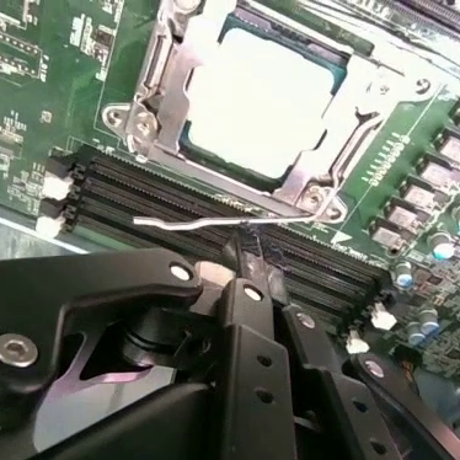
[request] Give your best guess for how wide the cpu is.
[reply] 4.8 cm.
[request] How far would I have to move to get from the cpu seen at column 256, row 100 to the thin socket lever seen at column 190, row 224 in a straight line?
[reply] 6.1 cm.
